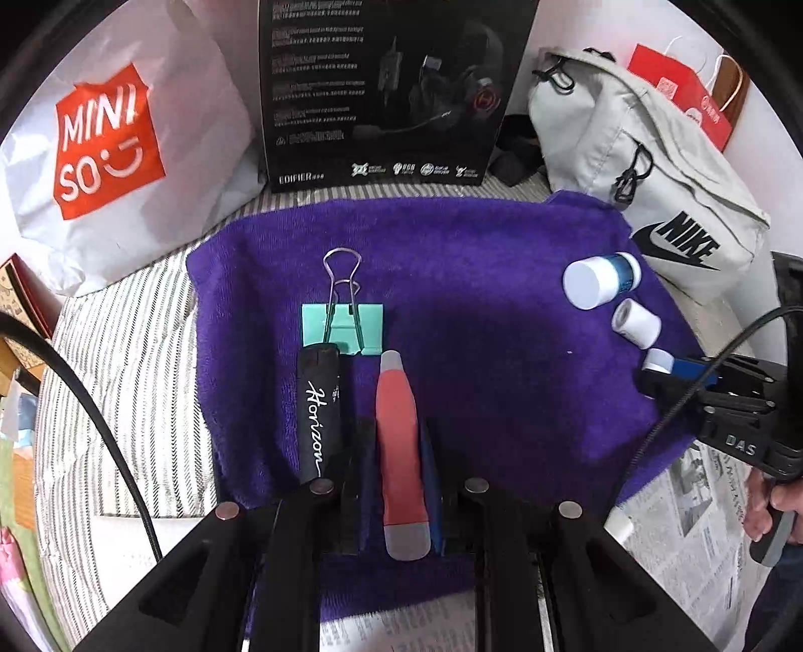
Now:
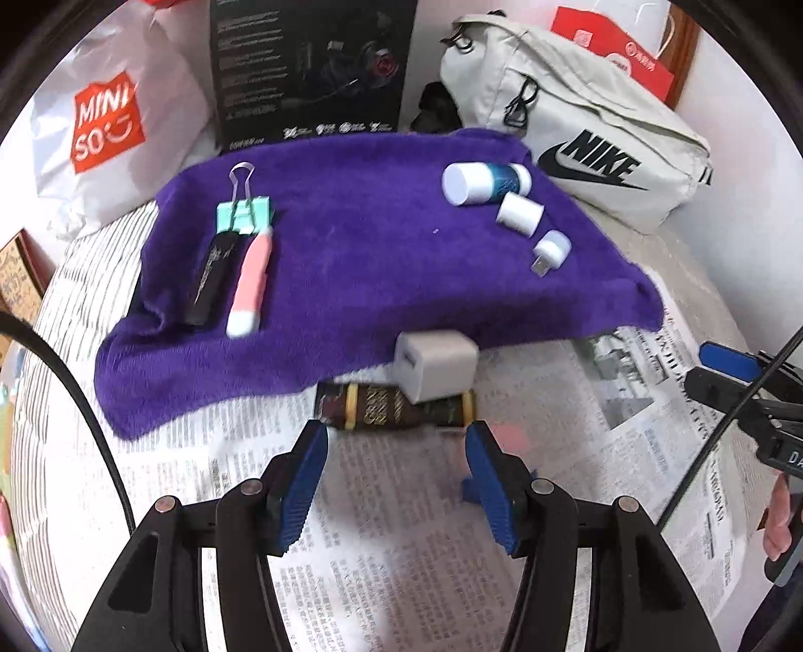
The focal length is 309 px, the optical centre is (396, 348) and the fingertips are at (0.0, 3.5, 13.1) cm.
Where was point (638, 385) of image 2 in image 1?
[704, 489]
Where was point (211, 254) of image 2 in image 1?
[310, 393]
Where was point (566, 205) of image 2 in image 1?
[663, 298]
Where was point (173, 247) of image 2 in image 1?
[246, 370]
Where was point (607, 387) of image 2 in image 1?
[686, 500]
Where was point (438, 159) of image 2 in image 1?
[546, 235]
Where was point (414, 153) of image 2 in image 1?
[522, 226]
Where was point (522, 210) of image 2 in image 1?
[645, 325]
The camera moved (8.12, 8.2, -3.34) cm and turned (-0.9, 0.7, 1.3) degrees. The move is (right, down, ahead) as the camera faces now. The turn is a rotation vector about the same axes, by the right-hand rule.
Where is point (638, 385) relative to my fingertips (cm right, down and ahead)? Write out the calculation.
Same point in image 1: (704, 489)
Lens distortion: too large to triangulate
Estimated depth ≈ 17.2 cm
Right of the camera ≈ 17.5 cm
Down from the camera ≈ 2.7 cm
From the fingertips = (right, down, depth) - fingertips = (17.5, 2.7, 17.2) - (0.0, 3.5, 13.1) = (17.5, -0.8, 4.1) cm
Would closing now pinch that exact spot? no
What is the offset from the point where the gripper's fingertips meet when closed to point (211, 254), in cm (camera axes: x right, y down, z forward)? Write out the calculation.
Same point in image 1: (310, 393)
Lens distortion: too large to triangulate
Estimated depth ≈ 16.9 cm
Right of the camera ≈ -12.1 cm
Down from the camera ≈ -6.2 cm
From the fingertips = (right, down, depth) - fingertips = (-12.1, -6.2, 16.9) - (0.0, 3.5, 13.1) = (-12.1, -9.7, 3.8) cm
Would closing now pinch that exact spot? no
